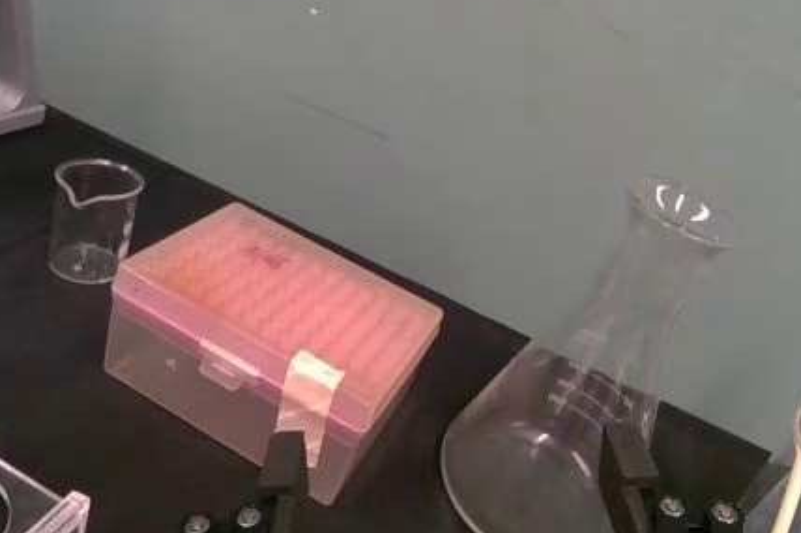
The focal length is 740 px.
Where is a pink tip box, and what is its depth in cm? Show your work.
Position in the image: (236, 302)
Edges: (131, 257), (391, 411)
Size in pixels = sqrt((391 - 131)^2 + (411 - 257)^2) = 302 px
Physical size ≈ 11.7 cm
Depth = focal length * physical size / size in pixels = 740 * 11.7 / 302 = 28.7 cm
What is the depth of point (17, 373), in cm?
29.4
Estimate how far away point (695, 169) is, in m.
0.62
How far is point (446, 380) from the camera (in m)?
0.37
